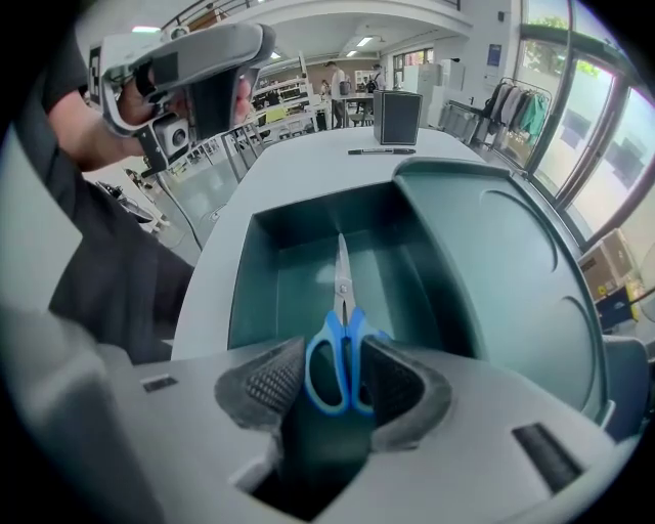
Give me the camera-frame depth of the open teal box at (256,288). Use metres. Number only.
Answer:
0.123
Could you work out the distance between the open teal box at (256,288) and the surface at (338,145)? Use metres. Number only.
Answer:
0.383
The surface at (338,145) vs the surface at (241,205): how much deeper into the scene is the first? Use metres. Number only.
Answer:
0.086
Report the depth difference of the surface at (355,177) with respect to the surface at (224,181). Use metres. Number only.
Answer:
-1.562
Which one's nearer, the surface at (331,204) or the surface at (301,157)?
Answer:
surface at (331,204)
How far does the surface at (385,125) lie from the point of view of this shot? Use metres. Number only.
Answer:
0.265
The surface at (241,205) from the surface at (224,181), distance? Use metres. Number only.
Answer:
2.334
